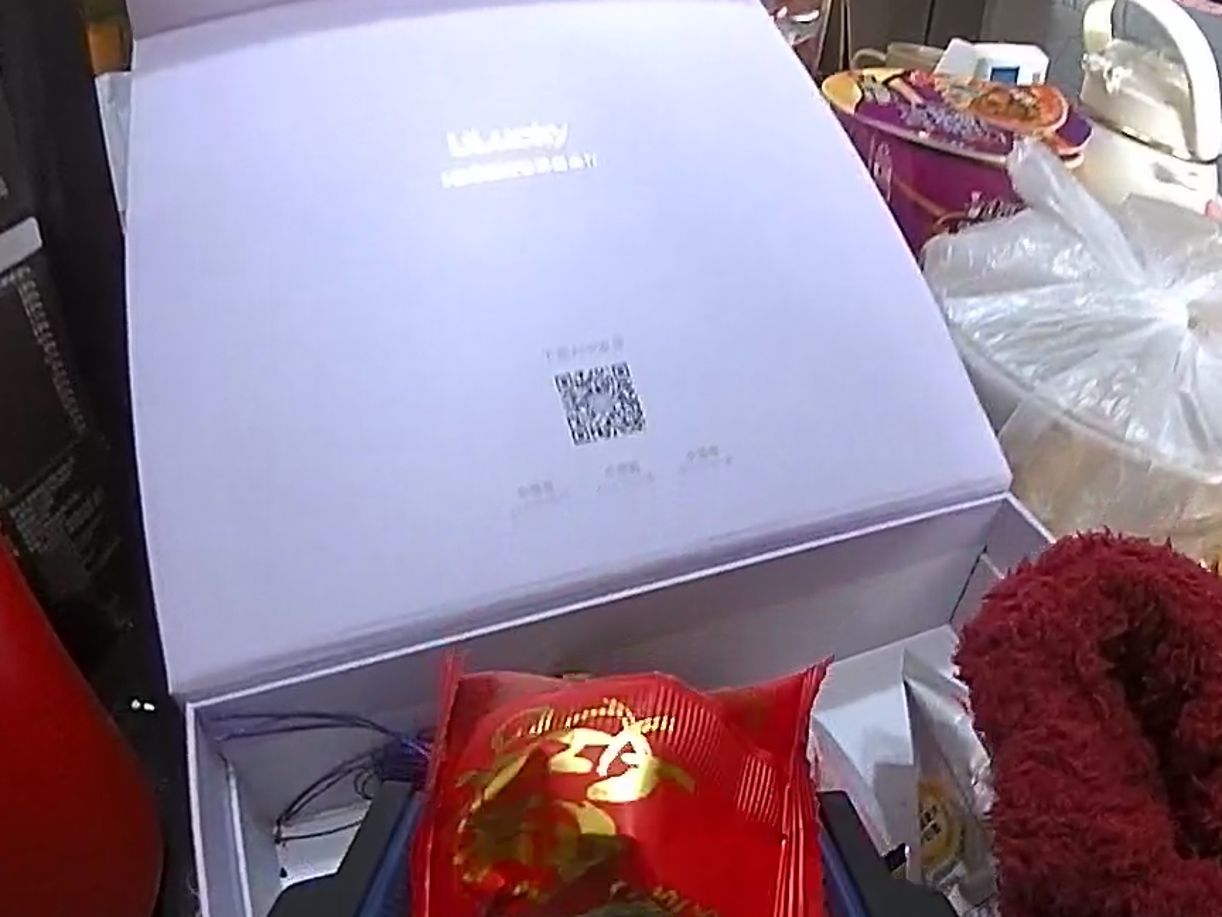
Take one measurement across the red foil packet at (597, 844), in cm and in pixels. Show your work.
Physical span ≈ 5.1 cm
Edge pixels: (413, 844), (819, 844)
Span in pixels = 819 − 413 = 406 px
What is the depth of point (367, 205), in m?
0.21
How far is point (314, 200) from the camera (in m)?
0.21
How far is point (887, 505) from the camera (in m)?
0.21
